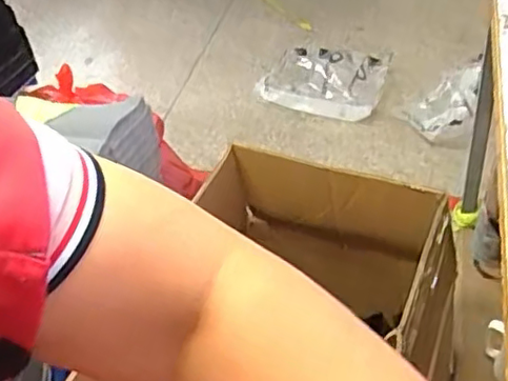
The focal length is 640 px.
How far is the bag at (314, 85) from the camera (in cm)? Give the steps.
Edge pixels: (258, 81), (378, 104)
Physical size ≈ 36.2 cm
Apparent size = sqrt((378 - 258)^2 + (104 - 81)^2) = 122 px
Distance = focal length * physical size / apparent size = 640 * 36.2 / 122 = 189.9 cm
